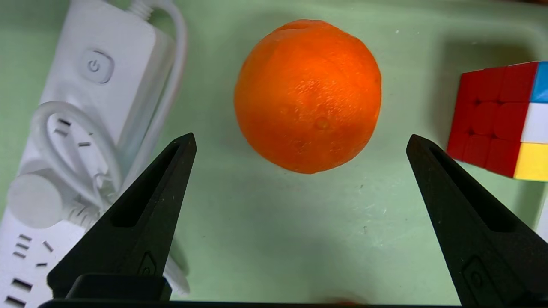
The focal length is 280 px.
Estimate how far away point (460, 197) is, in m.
0.09
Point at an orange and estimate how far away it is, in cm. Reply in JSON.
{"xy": [308, 96], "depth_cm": 12.2}
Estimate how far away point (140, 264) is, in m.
0.07
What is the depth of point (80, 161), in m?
0.16
